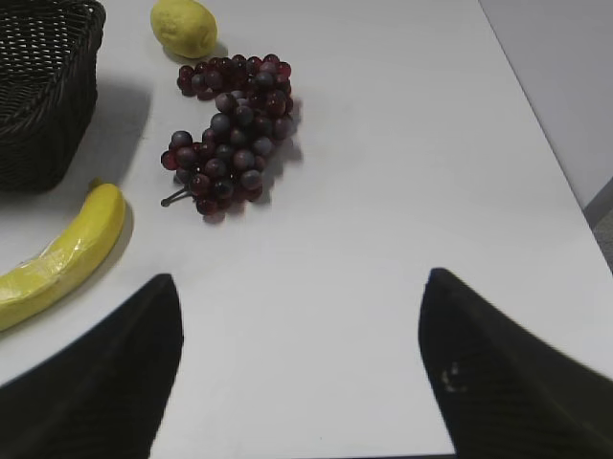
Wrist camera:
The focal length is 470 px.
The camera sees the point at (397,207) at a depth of 427 millimetres.
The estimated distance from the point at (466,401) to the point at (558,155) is 451 millimetres.
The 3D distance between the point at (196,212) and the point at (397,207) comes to 180 millimetres.
